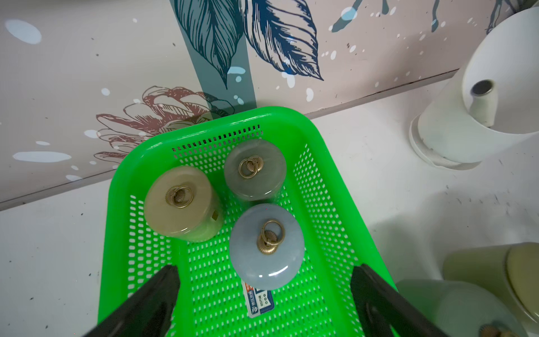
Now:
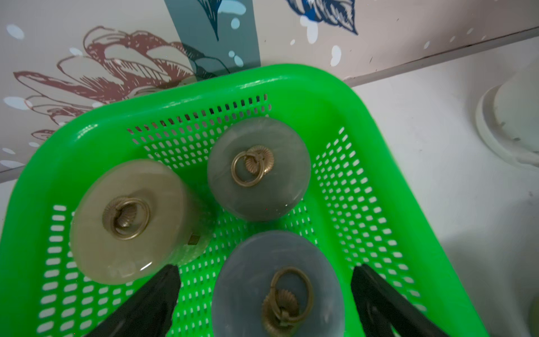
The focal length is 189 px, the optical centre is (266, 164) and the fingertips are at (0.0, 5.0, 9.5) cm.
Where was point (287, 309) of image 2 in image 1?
[271, 239]
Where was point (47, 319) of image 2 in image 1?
[132, 258]
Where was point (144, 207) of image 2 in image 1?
[189, 190]
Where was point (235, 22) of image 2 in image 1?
[238, 78]
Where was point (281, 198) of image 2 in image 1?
[268, 185]
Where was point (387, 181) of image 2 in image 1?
[329, 174]
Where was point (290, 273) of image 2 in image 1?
[272, 222]
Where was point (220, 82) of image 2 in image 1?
[230, 118]
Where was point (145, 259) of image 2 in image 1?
[192, 219]
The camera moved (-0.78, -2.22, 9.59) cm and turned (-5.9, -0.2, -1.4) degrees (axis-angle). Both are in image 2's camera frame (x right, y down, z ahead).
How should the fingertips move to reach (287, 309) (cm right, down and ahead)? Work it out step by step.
Same point in image 1: (271, 239)
Lens distortion: small
Without the rotation = (271, 239) rotated by (5.9, 0.2, 1.4) degrees = (270, 217)
Parallax in y = 217 - 309 = -92 px
Pixels from centre = 217 - 164 = 53 px
Depth = (focal length * move down - pixels from centre * move ahead) / parallax = (189 * (-2.22) - 53 * 9.59) / (-92) = (-419.58 - 508.27) / (-92) = -927.85 / (-92) = 10.1 cm
Right of the camera ~ 1.1 cm
Down from the camera ~ 7.2 cm
Offset = (right, down, depth) - fingertips = (1.1, 7.2, 10.1) - (0.0, 5.0, 9.5) = (1.1, 2.2, 0.6) cm
Would closing now pinch that exact spot? no
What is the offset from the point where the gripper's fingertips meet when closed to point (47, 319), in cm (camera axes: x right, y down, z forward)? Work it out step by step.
Same point in image 1: (132, 258)
Lens distortion: small
Without the rotation = (132, 258) rotated by (5.9, 0.2, 1.4) degrees = (137, 232)
Parallax in x = 137 - 47 = 90 px
Pixels from centre = 137 - 266 = -129 px
Depth = (focal length * move right - pixels from centre * move ahead) / parallax = (189 * (-0.78) - (-129) * 9.59) / 90 = (-147.42 - (-1237.11)) / 90 = 1089.69 / 90 = 12.1 cm
Right of the camera ~ -14.0 cm
Down from the camera ~ 9.3 cm
Offset = (right, down, depth) - fingertips = (-14.0, 9.3, 12.1) - (0.0, 5.0, 9.5) = (-14.0, 4.3, 2.6) cm
Would closing now pinch that exact spot? no
